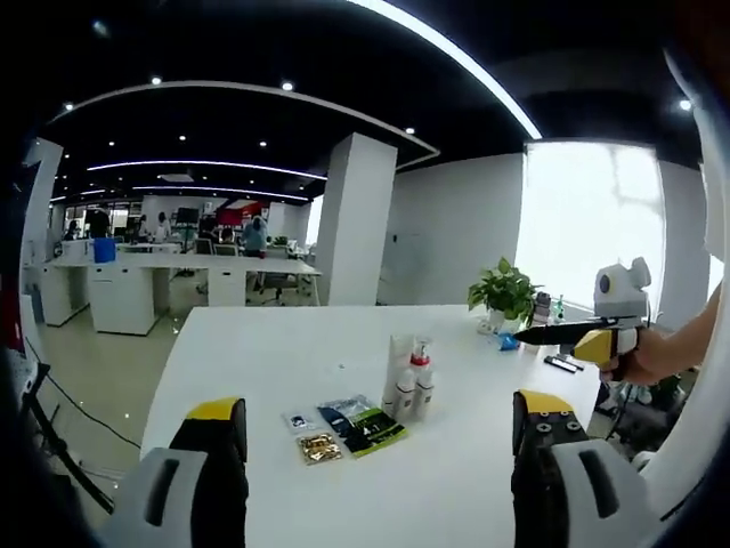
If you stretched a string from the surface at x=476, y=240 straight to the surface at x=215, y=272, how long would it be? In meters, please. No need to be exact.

Roughly 2.9 m.

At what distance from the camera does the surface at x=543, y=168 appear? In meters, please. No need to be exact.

2.0 m or so.

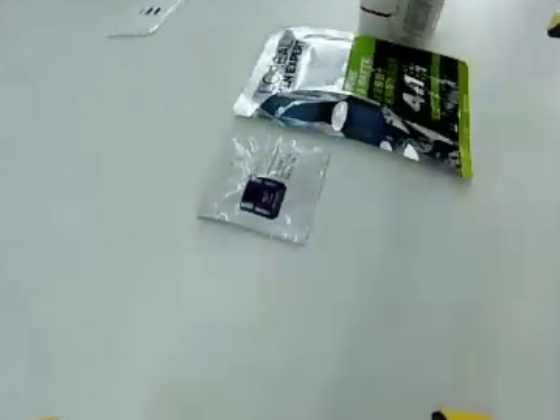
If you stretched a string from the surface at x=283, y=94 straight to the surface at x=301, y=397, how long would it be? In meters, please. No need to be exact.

Roughly 0.2 m.

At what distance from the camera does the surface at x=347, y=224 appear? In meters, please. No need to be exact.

0.2 m or so.

